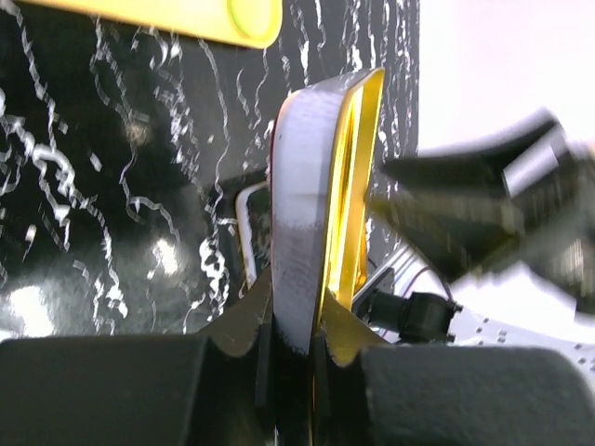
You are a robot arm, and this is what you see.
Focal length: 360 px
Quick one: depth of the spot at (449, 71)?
About 70.5 cm
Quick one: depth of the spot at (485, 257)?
About 21.6 cm
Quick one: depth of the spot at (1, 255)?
About 20.8 cm
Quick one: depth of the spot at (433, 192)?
About 27.2 cm
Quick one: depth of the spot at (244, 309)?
About 9.4 cm
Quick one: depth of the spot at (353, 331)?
About 8.1 cm
